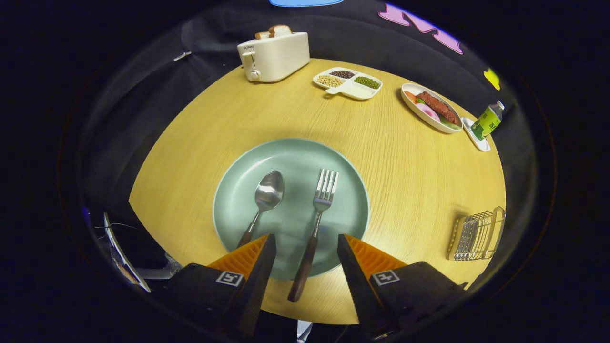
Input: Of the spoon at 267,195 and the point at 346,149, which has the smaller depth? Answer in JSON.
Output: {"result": "spoon at 267,195"}
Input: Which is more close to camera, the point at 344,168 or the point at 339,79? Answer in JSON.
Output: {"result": "point at 344,168"}
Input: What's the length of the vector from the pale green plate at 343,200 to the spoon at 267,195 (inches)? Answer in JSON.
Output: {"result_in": 4.0}
